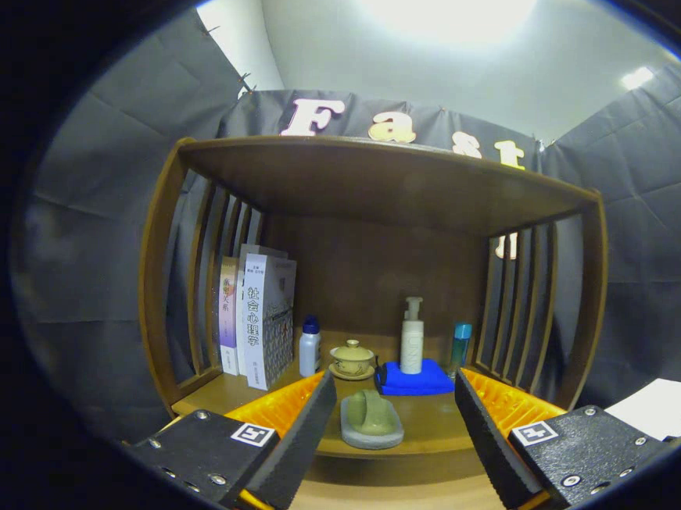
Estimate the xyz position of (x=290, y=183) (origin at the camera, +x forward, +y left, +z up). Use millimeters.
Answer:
(363, 77, 119)

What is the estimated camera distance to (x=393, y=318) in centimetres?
54.4

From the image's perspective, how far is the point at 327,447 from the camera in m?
0.218

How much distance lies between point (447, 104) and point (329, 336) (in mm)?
1483

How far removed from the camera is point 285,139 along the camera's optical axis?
0.237 meters

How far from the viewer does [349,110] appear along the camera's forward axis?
109.6 cm

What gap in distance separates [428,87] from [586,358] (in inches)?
66.86

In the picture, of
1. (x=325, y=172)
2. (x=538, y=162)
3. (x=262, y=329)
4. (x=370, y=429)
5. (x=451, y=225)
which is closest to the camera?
(x=370, y=429)

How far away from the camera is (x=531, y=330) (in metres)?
0.320

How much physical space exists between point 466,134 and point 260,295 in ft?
4.173

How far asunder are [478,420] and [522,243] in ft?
1.418

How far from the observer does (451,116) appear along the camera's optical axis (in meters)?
1.087

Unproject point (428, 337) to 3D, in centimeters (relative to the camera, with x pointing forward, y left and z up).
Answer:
(53.3, -19.4, -21.7)

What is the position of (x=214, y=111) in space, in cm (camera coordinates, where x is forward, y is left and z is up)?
(97.9, 69.1, 82.2)

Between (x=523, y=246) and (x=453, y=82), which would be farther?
(x=453, y=82)

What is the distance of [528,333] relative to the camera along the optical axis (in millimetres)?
322

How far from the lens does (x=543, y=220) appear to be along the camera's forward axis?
1.074 ft

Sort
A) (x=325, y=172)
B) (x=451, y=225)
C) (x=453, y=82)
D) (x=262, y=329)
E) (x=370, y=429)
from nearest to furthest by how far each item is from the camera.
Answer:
(x=370, y=429), (x=325, y=172), (x=262, y=329), (x=451, y=225), (x=453, y=82)

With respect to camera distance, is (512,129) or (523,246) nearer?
(523,246)

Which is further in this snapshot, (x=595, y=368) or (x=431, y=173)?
(x=595, y=368)

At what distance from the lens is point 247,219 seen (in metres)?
0.486

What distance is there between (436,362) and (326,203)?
1.542 ft

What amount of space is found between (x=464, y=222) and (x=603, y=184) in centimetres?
90.8
